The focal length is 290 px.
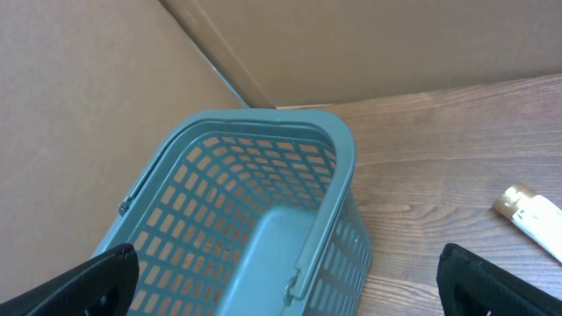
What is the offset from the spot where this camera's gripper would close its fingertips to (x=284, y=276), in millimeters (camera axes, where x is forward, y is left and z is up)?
(403, -5, -173)

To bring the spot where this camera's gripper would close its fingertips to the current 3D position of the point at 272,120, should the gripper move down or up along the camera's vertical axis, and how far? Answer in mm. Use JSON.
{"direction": "up", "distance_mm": 77}

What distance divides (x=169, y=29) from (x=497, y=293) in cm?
76.8

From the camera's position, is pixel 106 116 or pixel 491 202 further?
pixel 106 116

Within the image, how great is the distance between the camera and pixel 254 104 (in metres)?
0.874

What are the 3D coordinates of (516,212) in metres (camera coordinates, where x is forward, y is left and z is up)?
(0.368, -0.306, -0.071)

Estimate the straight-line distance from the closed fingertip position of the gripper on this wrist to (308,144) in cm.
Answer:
23.8

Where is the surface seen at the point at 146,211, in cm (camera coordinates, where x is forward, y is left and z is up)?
(40.6, 19.3, -7.5)

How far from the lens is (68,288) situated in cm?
6.7

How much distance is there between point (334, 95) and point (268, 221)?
1.164 feet

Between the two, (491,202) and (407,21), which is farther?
(407,21)

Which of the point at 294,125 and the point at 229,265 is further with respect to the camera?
the point at 229,265

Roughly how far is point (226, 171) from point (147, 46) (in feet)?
1.193

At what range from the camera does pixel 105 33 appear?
55.4 centimetres

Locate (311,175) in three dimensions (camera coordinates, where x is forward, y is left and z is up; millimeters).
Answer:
(399, -41, -23)

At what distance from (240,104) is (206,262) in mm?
517

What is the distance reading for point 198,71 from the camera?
75.0 cm

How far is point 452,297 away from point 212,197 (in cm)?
44.3

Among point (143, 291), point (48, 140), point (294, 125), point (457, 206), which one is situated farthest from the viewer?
point (48, 140)

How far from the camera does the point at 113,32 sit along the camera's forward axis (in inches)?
22.33

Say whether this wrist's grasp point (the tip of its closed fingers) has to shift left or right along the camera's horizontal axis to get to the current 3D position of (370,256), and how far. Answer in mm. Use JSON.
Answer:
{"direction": "right", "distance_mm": 133}

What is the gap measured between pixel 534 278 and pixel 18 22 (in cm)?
82.3

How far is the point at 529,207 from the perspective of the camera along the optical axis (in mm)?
359

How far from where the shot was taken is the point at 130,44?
59.6cm

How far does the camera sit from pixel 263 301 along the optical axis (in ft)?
1.616

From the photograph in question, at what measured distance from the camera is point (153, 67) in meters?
0.639

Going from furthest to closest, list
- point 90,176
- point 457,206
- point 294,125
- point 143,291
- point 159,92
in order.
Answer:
1. point 159,92
2. point 90,176
3. point 457,206
4. point 143,291
5. point 294,125
